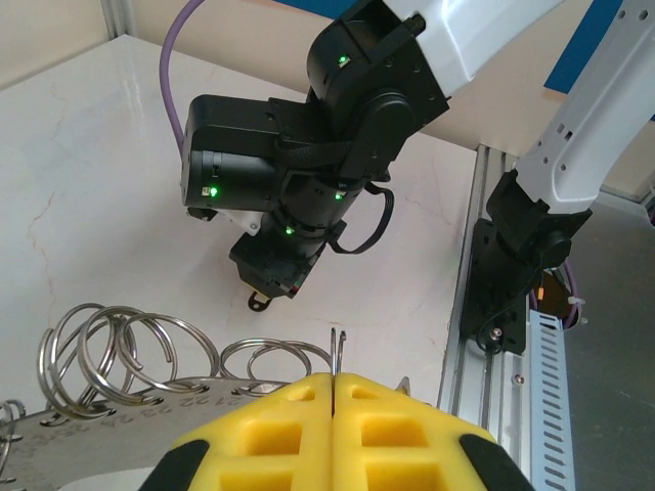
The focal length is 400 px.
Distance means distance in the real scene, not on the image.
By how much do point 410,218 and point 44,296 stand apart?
1.411 ft

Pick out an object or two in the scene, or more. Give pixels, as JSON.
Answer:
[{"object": "keyring", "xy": [334, 353]}, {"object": "split rings", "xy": [123, 343]}]

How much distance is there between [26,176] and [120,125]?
0.15 m

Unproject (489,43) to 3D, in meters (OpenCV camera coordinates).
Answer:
(0.090, -0.112, 0.222)

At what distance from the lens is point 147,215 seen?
0.48m

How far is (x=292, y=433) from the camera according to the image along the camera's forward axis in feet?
0.23

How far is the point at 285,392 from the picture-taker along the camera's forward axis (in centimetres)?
8.1

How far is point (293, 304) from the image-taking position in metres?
0.43

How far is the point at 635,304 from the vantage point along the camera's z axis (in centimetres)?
51.1

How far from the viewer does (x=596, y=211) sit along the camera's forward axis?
2.077 feet

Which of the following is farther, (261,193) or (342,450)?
(261,193)

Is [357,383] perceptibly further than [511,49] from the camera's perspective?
No

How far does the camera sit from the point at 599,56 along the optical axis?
30.9 centimetres

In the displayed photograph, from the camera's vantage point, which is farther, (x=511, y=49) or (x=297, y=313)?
(x=511, y=49)

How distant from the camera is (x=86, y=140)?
54.9 centimetres

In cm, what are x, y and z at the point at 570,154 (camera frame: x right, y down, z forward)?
(20.7, -7.7, 34.0)

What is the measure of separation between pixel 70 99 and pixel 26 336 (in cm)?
40.9

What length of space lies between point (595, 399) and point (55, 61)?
3.039ft
